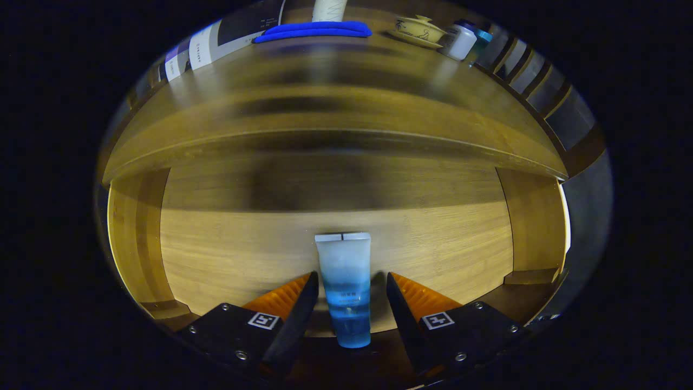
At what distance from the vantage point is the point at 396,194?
0.169 m

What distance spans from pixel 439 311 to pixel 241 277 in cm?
17.0

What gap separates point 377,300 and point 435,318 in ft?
0.301

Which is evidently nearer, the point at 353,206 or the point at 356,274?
the point at 356,274

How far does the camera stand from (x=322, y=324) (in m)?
0.130

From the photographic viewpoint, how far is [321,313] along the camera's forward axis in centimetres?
13.4

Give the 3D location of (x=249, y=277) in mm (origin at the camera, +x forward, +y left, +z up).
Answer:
(135, 97, -82)

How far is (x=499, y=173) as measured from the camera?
194 mm

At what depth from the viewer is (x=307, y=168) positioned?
0.164 m

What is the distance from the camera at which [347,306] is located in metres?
0.114

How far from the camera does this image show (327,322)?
5.20 inches

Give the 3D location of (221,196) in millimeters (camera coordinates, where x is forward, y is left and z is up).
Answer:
(148, 135, 6)

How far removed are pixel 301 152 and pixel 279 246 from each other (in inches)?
4.16

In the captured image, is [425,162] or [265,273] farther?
[425,162]

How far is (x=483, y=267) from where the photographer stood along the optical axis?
0.164 meters

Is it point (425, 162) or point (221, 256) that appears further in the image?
point (425, 162)

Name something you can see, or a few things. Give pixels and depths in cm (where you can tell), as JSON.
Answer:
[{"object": "countertop", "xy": [325, 76]}, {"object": "white bottle", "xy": [461, 40]}, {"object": "lidded teacup", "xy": [419, 30]}, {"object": "open drawer", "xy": [227, 255], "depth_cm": 13.6}, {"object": "blue cloth", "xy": [314, 31]}]
